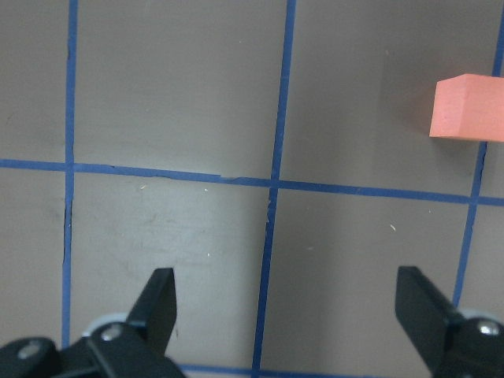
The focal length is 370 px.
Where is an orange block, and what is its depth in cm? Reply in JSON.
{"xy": [468, 112], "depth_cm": 37.0}
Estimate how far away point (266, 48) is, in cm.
41.5
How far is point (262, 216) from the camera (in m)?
0.441
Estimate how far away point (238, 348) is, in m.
0.464
